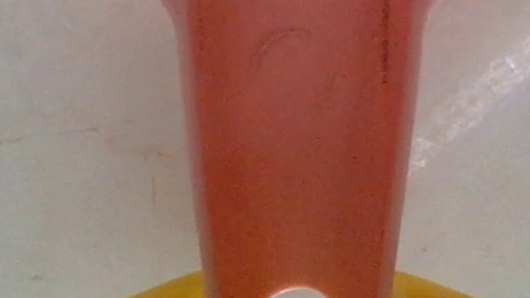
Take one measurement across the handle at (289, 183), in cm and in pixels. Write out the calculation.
Real size ≈ 2.6 cm
Opposite edges: (195, 179), (403, 189)
Size in the image = √((403 - 195)² + (189 - 179)²) = 208 px
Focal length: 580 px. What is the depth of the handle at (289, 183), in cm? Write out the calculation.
Depth = focal length × real size / size in the image = 580 × 2.6 / 208 = 7.2 cm
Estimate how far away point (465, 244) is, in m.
0.111
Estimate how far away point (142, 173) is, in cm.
10.2
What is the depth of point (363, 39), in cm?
6.9
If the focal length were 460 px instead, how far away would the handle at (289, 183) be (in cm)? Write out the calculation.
Depth = focal length × real size / size in the image = 460 × 2.6 / 208 = 5.8 cm
